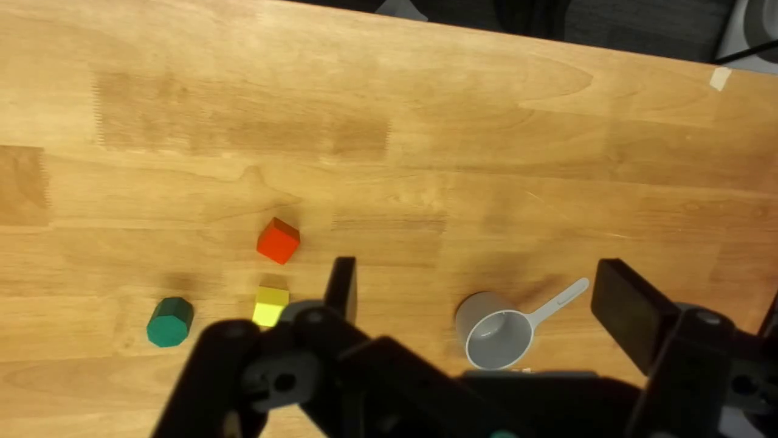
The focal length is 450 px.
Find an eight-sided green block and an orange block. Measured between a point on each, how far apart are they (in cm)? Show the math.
Eight-sided green block: at (166, 329), depth: about 44.9 cm
Orange block: at (279, 238), depth: about 45.1 cm
Gap across the image: about 14.6 cm
Depth gap = 45.1 - 44.9 = 0.2 cm
Straight-line distance = sqrt(gap across the image^2 + depth gap^2) = sqrt(14.6^2 + 0.2^2) = 14.6 cm
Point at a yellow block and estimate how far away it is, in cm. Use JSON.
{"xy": [271, 302], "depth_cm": 48.0}
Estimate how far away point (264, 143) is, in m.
0.442
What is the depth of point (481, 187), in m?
0.515
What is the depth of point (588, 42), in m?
1.258
